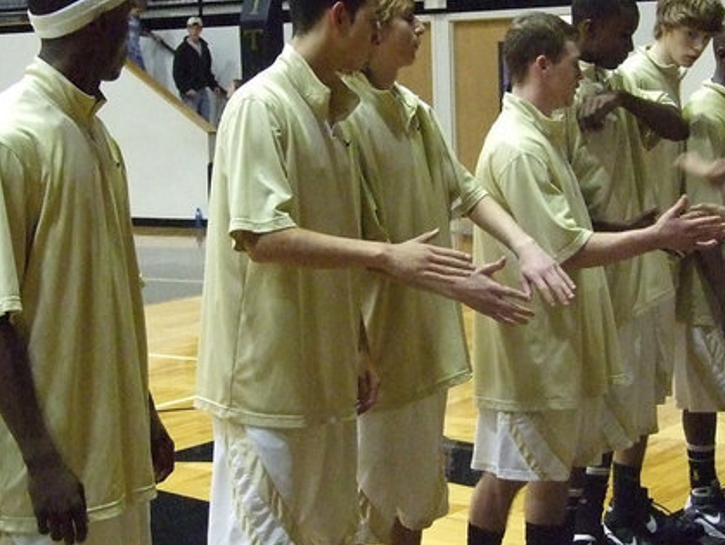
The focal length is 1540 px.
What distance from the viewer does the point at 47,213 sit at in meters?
2.76

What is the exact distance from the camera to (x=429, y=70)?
16078mm

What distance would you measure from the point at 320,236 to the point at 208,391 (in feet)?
1.61

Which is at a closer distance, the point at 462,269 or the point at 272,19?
the point at 462,269

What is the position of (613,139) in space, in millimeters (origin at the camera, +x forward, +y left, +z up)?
(4793, -785, 417)

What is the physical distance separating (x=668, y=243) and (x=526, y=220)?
0.42m

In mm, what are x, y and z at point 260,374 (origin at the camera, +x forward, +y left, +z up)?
(3389, 225, -225)

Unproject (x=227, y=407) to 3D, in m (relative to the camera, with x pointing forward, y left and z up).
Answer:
(3.42, 0.30, -0.30)

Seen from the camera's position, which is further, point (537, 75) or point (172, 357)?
point (172, 357)

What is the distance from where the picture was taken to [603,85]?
4.68 metres

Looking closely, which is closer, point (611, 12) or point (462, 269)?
point (462, 269)

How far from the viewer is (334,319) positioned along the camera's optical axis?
11.4 feet

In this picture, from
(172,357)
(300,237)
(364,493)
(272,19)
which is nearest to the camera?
(300,237)

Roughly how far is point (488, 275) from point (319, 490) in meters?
0.62

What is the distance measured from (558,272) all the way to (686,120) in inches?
64.6

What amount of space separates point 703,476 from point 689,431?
17cm

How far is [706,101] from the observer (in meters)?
5.35

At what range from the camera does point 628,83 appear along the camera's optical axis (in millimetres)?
4991

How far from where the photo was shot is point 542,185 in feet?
13.9

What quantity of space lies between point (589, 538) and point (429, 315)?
1426mm

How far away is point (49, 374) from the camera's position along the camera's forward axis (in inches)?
110

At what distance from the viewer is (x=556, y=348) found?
13.9 ft

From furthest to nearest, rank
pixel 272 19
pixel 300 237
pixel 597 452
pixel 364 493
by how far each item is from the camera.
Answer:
1. pixel 272 19
2. pixel 597 452
3. pixel 364 493
4. pixel 300 237
